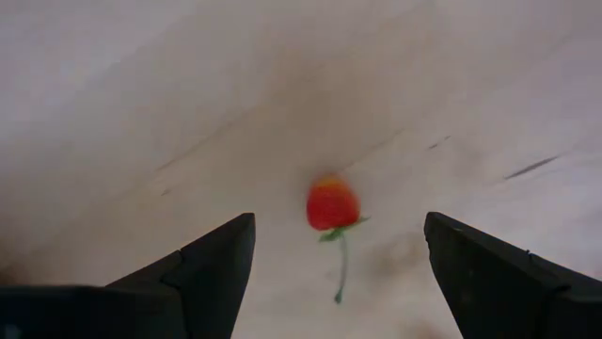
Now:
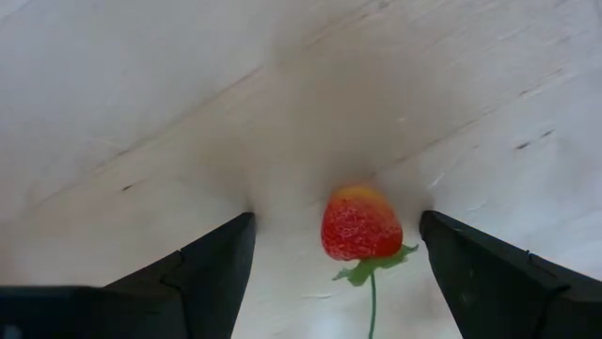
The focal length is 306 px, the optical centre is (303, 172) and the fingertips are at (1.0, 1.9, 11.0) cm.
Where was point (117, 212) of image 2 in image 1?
[157, 210]
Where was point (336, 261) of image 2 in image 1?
[317, 230]
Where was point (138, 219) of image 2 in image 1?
[172, 214]
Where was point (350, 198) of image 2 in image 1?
[324, 185]
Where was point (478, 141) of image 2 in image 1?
[404, 144]
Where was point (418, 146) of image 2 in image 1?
[367, 149]
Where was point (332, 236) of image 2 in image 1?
[312, 210]
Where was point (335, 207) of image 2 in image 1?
[314, 192]
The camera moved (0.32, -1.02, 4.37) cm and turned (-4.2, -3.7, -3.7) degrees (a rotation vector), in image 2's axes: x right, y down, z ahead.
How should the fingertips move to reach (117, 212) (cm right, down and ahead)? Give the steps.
Same point in image 1: (157, 210)
Lens distortion: small
With the camera's turn undone = (157, 210) rotated by (4.2, 3.7, 3.7) degrees = (180, 178)
Parallax in x = 180 - 117 = 63 px
Pixels from centre = 180 - 303 = -123 px
Depth = (focal length * move right - pixels from centre * move ahead) / parallax = (306 * 0.32 - (-123) * 4.37) / 63 = (97.92 - (-537.51)) / 63 = 635.43 / 63 = 10.1 cm
Right of the camera = (x - centre x) * depth / focal length = (117 - 303) * 10.1 / 306 = -6.1 cm
Down from the camera = (y - centre y) * depth / focal length = (212 - 172) * 10.1 / 306 = 1.3 cm
From the fingertips = (right, down, depth) - fingertips = (-6.1, 1.3, 10.1) - (1.0, 1.9, 11.0) = (-7.1, -0.6, -0.9) cm
If I closed now, would that point be between the fingertips? no
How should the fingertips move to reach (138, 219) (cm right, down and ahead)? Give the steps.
Same point in image 1: (172, 214)
Lens distortion: small
With the camera's turn undone = (172, 214) rotated by (4.2, 3.7, 3.7) degrees = (194, 183)
Parallax in x = 194 - 138 = 56 px
Pixels from centre = 194 - 303 = -109 px
Depth = (focal length * move right - pixels from centre * move ahead) / parallax = (306 * 0.32 - (-109) * 4.37) / 56 = (97.92 - (-476.33)) / 56 = 574.25 / 56 = 10.3 cm
Right of the camera = (x - centre x) * depth / focal length = (138 - 303) * 10.3 / 306 = -5.6 cm
Down from the camera = (y - centre y) * depth / focal length = (219 - 172) * 10.3 / 306 = 1.6 cm
From the fingertips = (right, down, depth) - fingertips = (-5.6, 1.6, 10.3) - (1.0, 1.9, 11.0) = (-6.6, -0.3, -0.7) cm
If I closed now, would that point be between the fingertips? no
